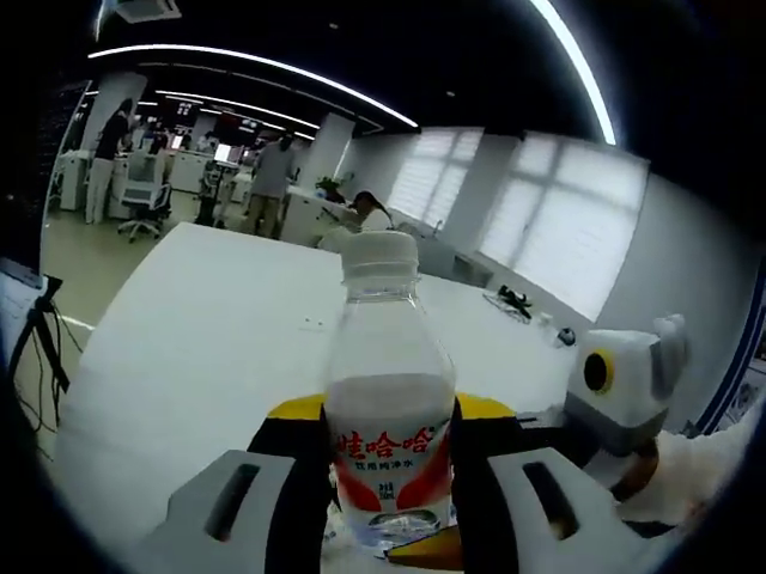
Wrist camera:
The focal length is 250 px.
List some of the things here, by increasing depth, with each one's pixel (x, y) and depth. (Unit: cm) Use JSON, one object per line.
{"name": "small black object", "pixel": [567, 336], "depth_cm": 141.3}
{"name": "small black object", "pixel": [505, 294], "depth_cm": 182.7}
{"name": "computer monitor", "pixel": [223, 151], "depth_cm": 239.2}
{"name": "green potted plant", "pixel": [330, 187], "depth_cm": 369.6}

